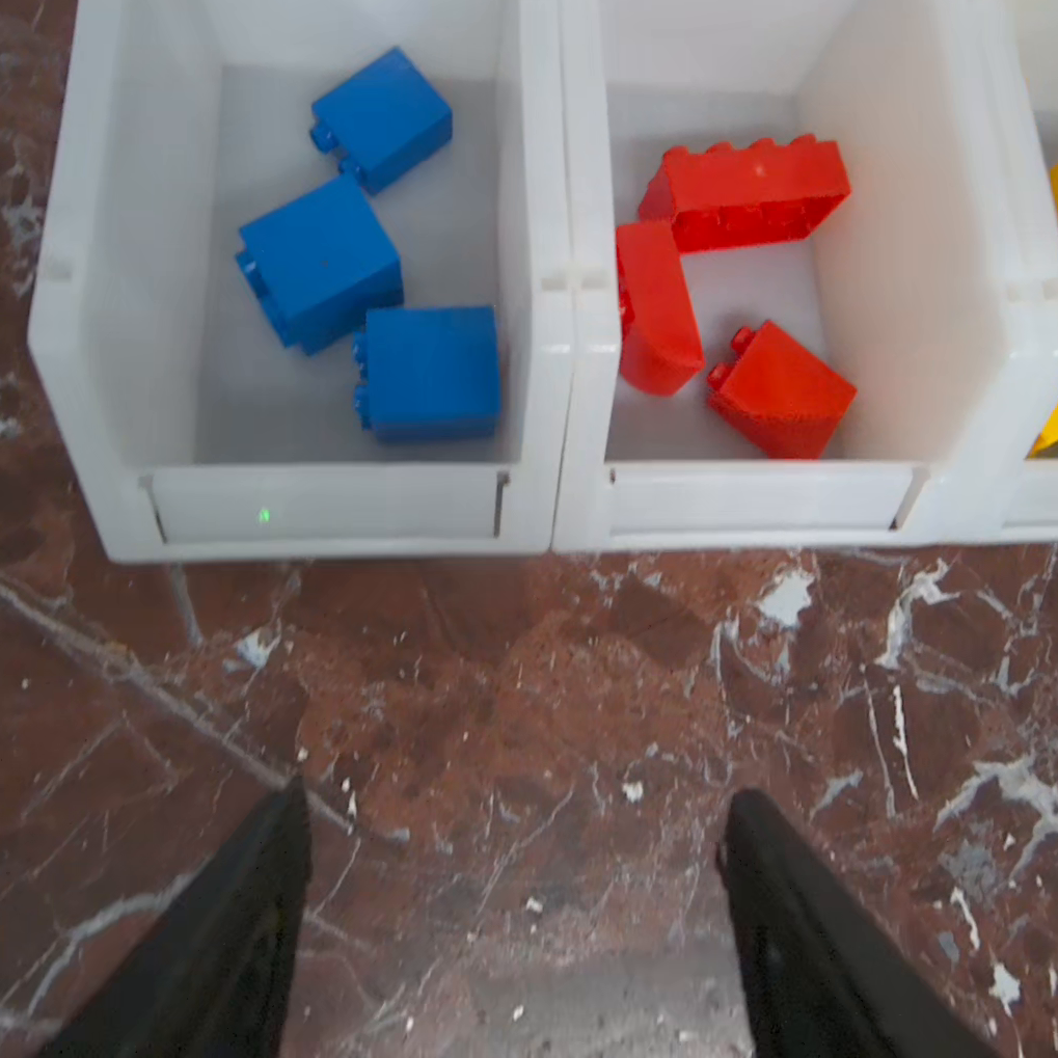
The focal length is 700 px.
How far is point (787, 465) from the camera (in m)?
0.199
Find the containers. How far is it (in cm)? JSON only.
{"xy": [320, 504], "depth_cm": 18.8}
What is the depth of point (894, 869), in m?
0.221
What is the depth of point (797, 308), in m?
0.259
